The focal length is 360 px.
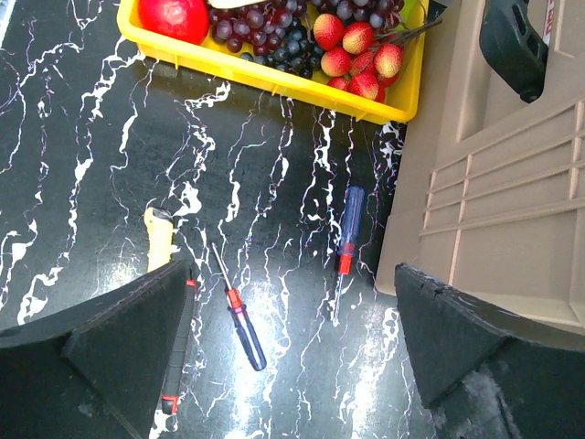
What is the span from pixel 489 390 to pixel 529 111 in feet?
0.635

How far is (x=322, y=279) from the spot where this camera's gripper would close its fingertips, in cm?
33.5

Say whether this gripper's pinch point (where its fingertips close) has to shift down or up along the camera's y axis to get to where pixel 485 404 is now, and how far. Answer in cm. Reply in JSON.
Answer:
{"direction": "down", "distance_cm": 2.1}

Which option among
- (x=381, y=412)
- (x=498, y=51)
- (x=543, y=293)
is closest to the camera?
(x=543, y=293)

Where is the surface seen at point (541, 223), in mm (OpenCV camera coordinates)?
(128, 0, 183)

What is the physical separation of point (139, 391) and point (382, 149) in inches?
18.95

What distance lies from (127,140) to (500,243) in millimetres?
403

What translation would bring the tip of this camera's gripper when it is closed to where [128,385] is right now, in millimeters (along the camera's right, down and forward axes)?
(-44, 25, -52)

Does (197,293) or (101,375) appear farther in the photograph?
(197,293)

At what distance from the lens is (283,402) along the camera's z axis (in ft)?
1.466

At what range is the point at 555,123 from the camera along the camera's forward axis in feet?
0.617

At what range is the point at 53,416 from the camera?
0.069 metres

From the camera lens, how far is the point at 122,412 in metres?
0.094

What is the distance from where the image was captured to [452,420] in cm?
9.4

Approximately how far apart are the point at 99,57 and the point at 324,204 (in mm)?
333

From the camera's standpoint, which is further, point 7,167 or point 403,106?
point 403,106

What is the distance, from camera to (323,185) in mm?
491

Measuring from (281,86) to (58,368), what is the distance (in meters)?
0.440

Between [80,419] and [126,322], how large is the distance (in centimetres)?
2.5

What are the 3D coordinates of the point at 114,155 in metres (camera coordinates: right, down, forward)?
(-0.212, -0.079, 0.419)

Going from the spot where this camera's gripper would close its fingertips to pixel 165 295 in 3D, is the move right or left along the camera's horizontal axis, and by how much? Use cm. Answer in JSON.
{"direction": "left", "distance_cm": 4.3}

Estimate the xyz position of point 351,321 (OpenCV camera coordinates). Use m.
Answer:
(0.078, 0.134, 0.483)

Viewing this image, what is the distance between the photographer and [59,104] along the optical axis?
0.408 m

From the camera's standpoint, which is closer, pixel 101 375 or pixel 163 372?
pixel 101 375

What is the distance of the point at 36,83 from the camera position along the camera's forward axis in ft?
1.323

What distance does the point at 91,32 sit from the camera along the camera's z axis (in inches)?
16.76

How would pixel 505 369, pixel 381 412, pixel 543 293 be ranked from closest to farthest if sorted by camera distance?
pixel 505 369, pixel 543 293, pixel 381 412
